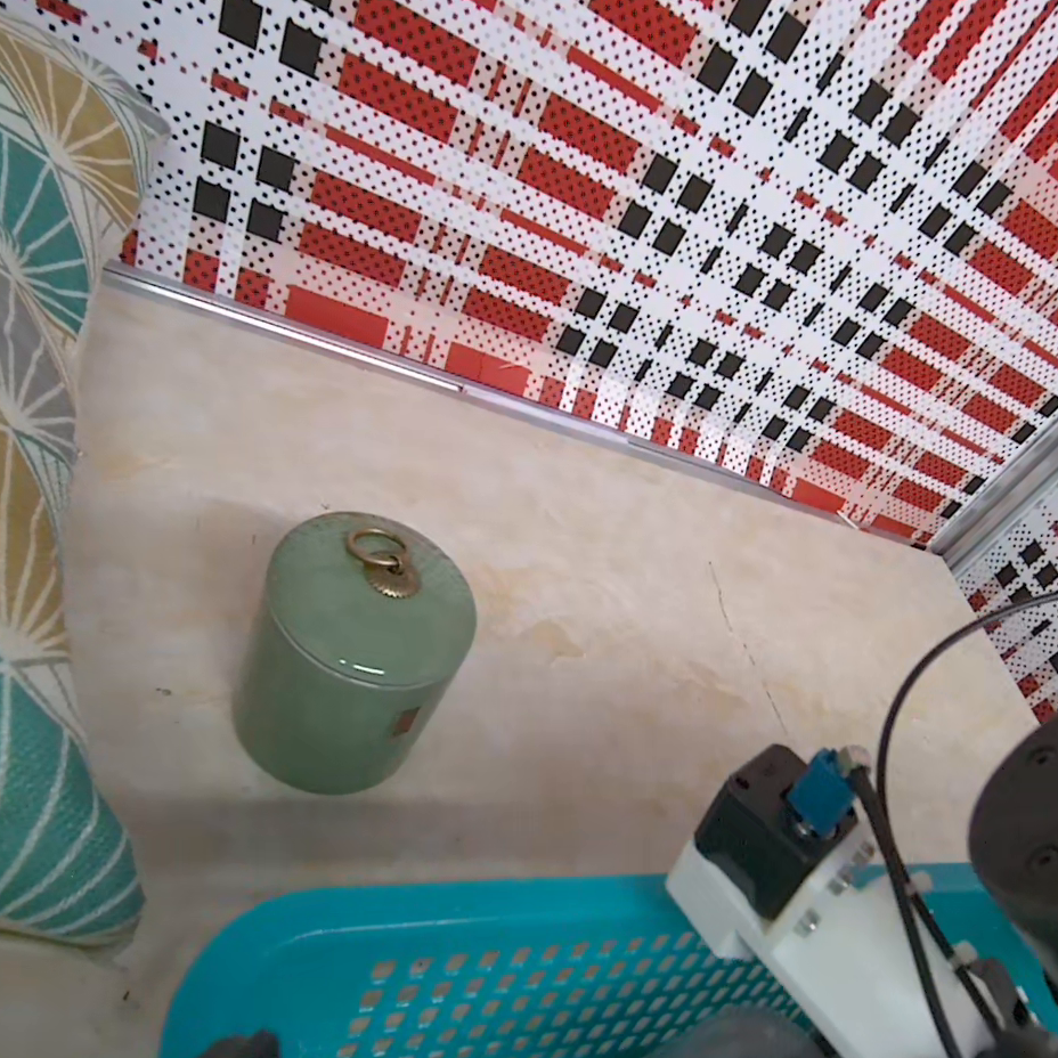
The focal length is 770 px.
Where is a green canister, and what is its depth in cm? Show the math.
Location: (364, 623)
Endpoints: (324, 792), (390, 521)
Apparent size = √((390 - 324)² + (792 - 521)²) = 279 px
True size ≈ 11.1 cm
Distance = focal length · true size / apparent size = 770 · 11.1 / 279 = 30.6 cm
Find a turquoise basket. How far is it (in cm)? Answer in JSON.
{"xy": [455, 1007], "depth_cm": 24.6}
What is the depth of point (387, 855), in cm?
33.4
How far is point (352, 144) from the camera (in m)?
0.48
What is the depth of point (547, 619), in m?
0.47
